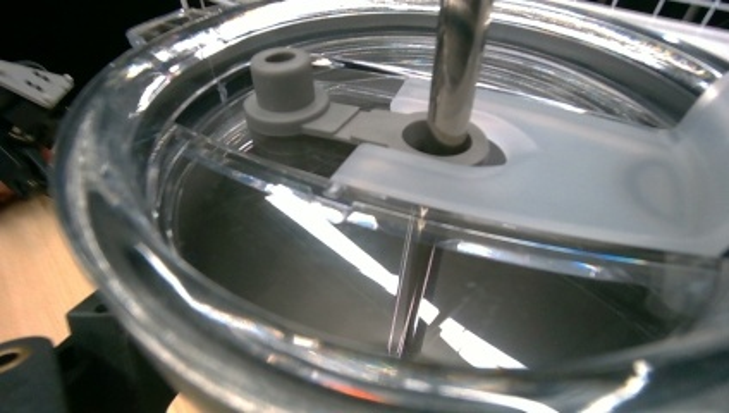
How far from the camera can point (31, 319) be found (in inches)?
12.19

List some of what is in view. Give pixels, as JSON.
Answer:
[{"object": "tumbler lid", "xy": [480, 172]}]

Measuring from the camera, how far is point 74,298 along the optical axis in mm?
322

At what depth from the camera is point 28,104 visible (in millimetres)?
364

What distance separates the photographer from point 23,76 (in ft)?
1.176
